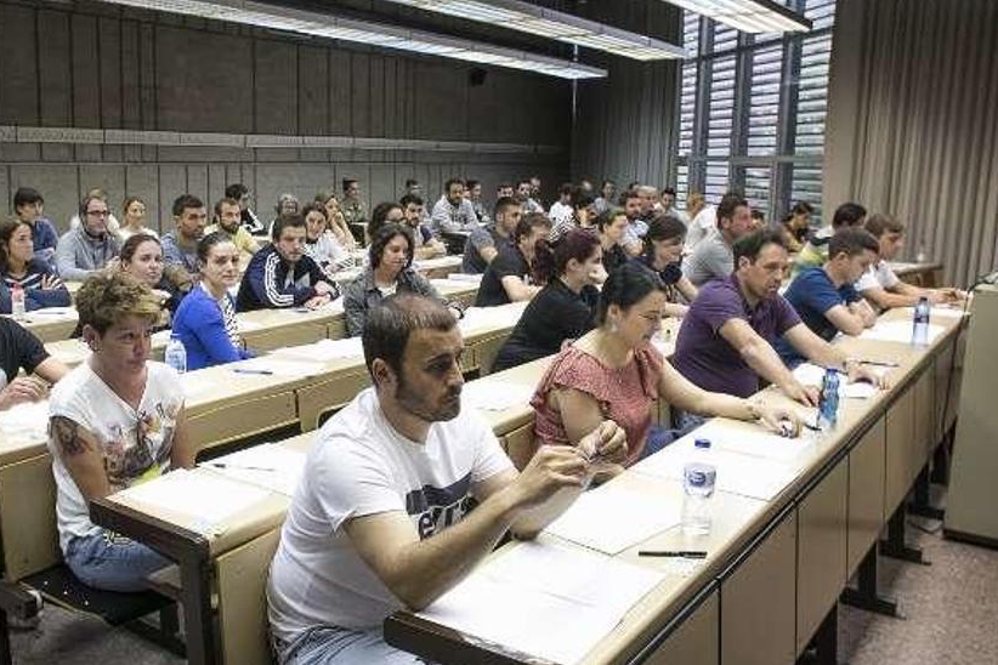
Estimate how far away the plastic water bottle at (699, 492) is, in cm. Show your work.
Opposite edges: (701, 437), (699, 535)
Real size: about 21.4 cm
Size in pixels = sqrt((701 - 699)^2 + (535 - 437)^2) = 98 px
Focal length: about 930 px
Depth = focal length * real size / size in pixels = 930 * 21.4 / 98 = 203.1 cm
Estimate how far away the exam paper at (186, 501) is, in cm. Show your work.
Opposite edges: (120, 496), (271, 495)
Real size: about 37.1 cm
Size in pixels = sqrt((271 - 120)^2 + (496 - 495)^2) = 151 px
Depth = focal length * real size / size in pixels = 930 * 37.1 / 151 = 228.5 cm
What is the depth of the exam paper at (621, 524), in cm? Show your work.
Opposite edges: (545, 533), (680, 503)
Real size: about 30.8 cm
Size in pixels = sqrt((680 - 545)^2 + (533 - 503)^2) = 138 px
Depth = focal length * real size / size in pixels = 930 * 30.8 / 138 = 207.6 cm
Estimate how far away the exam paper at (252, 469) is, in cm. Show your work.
Opposite edges: (202, 463), (294, 492)
Real size: about 26.1 cm
Size in pixels = sqrt((294 - 202)^2 + (492 - 463)^2) = 96 px
Depth = focal length * real size / size in pixels = 930 * 26.1 / 96 = 252.8 cm
